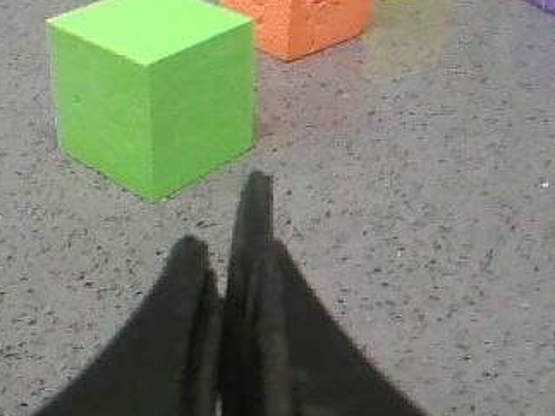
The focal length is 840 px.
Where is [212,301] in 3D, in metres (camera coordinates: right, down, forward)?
(-0.009, 0.012, 0.114)

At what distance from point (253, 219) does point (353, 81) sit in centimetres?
31.4

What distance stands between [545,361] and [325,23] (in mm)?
233

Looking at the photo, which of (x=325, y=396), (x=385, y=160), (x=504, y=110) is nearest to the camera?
(x=325, y=396)

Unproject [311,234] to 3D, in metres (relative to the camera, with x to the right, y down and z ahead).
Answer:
(0.013, 0.010, 0.320)

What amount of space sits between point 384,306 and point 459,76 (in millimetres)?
186

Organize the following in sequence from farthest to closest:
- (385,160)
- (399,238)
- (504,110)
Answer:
1. (504,110)
2. (385,160)
3. (399,238)

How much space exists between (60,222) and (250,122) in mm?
91

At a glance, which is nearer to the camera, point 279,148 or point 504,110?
point 279,148

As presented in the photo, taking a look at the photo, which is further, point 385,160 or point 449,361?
point 385,160

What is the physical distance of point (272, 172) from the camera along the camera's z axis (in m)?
0.353

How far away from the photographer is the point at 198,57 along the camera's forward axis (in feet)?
1.042

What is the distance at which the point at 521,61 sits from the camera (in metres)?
0.451

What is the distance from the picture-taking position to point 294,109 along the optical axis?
0.400 metres

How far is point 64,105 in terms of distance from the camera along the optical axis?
0.343 m

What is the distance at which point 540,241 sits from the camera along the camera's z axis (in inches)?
12.72

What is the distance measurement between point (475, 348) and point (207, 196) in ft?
0.390

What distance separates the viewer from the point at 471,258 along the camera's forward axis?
31.3cm

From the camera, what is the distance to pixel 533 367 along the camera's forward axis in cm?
27.1

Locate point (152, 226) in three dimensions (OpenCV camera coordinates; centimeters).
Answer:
(-4.8, 0.7, 32.0)

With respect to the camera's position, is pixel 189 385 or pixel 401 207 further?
pixel 401 207

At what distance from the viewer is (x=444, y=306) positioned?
29.2cm
